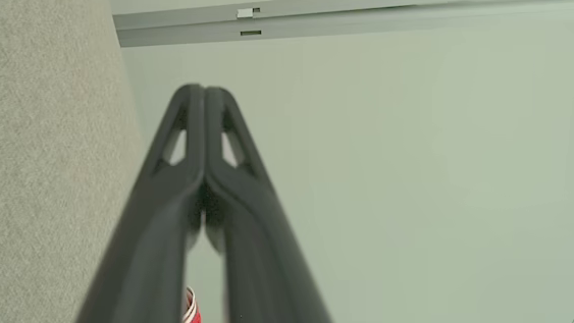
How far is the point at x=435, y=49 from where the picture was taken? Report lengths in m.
approx. 0.851 meters
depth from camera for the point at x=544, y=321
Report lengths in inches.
approx. 55.0 inches
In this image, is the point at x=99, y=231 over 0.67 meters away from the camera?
no
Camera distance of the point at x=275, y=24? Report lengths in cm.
approx. 77.9 centimeters
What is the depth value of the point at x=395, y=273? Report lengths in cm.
approx. 123.1 centimeters
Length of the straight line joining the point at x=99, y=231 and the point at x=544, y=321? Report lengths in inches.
approx. 52.2 inches
